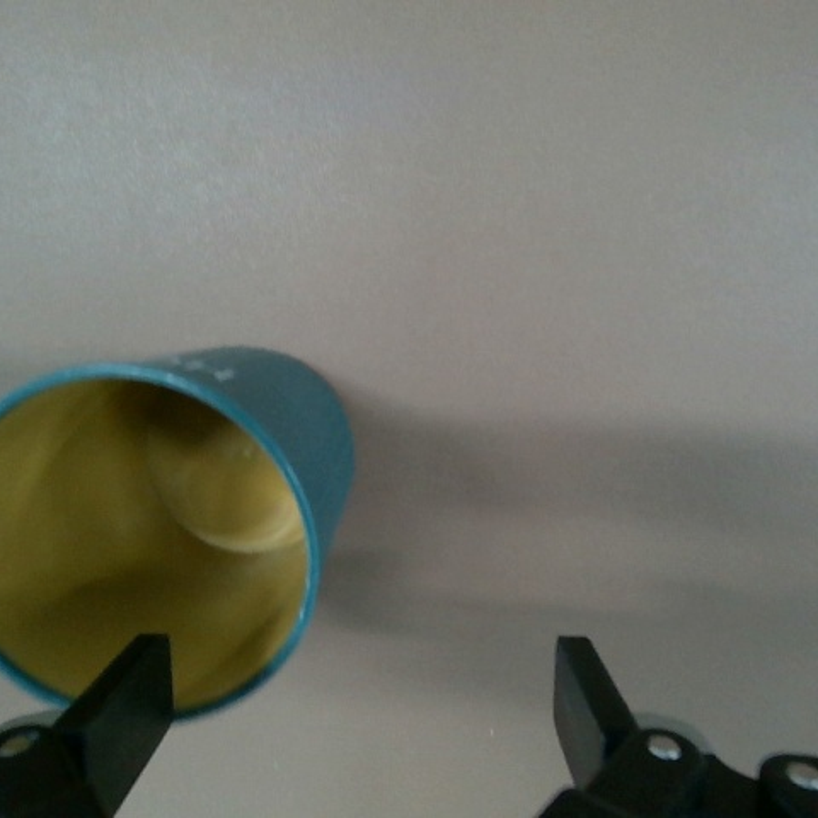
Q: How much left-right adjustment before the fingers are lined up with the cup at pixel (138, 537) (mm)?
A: About 80 mm left.
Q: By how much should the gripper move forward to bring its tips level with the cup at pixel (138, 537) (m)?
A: 0.06 m ahead.
